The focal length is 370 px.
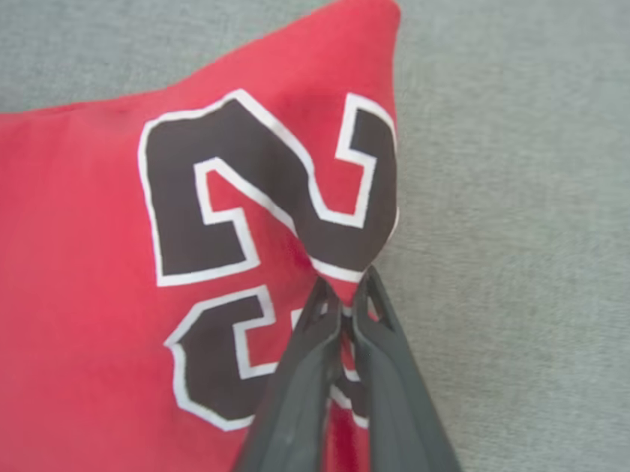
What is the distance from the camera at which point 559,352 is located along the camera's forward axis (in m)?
0.147

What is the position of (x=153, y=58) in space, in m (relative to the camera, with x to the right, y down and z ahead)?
(-0.072, -0.079, 0.179)

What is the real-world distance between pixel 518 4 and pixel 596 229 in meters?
0.118

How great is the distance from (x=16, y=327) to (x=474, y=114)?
21.6 cm

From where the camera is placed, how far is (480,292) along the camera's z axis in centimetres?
15.3

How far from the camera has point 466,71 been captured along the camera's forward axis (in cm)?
17.0

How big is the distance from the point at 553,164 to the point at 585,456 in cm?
13.3

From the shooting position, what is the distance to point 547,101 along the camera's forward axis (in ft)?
0.543

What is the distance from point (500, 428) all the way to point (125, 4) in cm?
25.6

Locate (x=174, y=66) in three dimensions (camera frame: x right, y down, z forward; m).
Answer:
(-0.062, -0.075, 0.178)

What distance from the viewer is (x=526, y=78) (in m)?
0.168

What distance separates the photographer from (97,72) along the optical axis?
180 millimetres

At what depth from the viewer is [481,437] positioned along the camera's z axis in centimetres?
14.5

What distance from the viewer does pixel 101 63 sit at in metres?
0.180

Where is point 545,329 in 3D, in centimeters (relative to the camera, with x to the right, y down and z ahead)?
(10.2, 4.1, 14.9)

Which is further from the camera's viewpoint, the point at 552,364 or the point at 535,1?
the point at 535,1

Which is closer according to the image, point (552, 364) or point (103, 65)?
point (552, 364)

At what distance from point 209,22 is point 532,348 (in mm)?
207

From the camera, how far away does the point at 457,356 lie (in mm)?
150

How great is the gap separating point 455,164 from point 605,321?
0.098 metres
